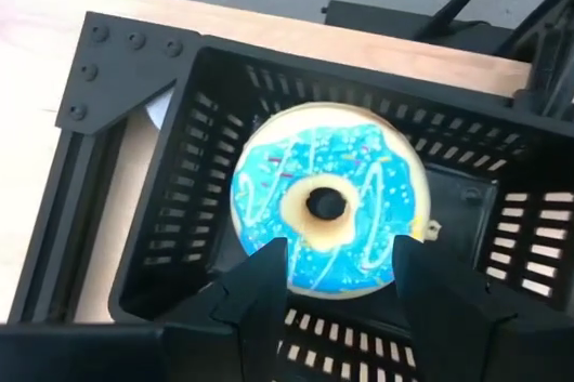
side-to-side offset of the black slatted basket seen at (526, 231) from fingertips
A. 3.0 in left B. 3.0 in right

B.

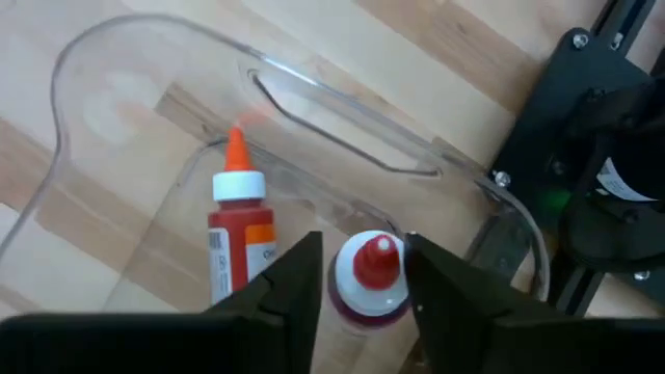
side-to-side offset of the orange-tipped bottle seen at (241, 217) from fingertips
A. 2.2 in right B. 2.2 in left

B.

